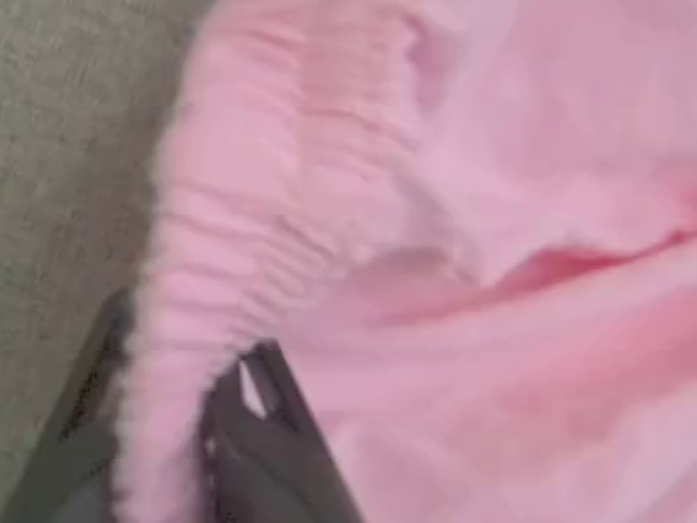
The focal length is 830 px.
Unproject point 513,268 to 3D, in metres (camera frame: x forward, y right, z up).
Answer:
(0.182, 0.032, -0.001)

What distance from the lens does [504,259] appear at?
167mm

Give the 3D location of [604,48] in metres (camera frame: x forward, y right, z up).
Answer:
(0.181, 0.049, 0.043)

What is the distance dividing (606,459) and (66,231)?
0.113 meters

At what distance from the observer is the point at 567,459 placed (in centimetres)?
17.2

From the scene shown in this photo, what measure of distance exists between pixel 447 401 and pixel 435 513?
2.2 cm

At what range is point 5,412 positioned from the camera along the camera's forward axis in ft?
0.417

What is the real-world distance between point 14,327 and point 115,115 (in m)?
0.043

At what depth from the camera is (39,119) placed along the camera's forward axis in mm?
136

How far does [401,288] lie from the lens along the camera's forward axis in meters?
0.159

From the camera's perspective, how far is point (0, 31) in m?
0.135

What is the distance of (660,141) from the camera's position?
192 mm

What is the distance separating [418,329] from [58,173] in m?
0.073

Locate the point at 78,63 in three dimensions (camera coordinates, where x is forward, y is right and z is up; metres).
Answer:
(0.142, -0.048, 0.036)

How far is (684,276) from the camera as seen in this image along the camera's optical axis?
0.199m

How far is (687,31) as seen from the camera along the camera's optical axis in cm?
18.7
